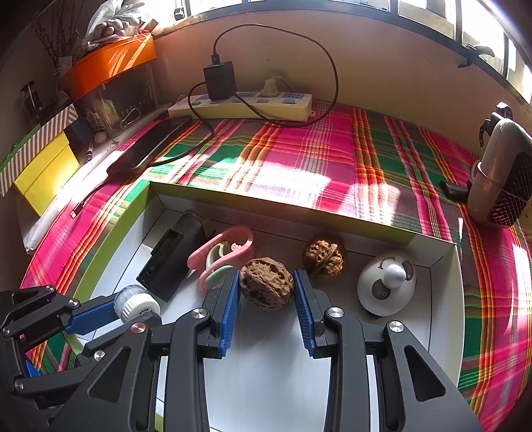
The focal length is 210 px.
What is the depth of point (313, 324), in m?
0.072
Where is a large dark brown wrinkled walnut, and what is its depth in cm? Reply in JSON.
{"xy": [266, 284], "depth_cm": 10.3}
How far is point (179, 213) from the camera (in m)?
0.170
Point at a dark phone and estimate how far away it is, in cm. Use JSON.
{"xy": [135, 159], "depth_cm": 22.5}
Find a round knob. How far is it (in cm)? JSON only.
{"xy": [394, 273], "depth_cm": 9.9}
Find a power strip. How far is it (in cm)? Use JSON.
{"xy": [294, 107], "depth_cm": 25.9}
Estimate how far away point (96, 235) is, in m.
0.168
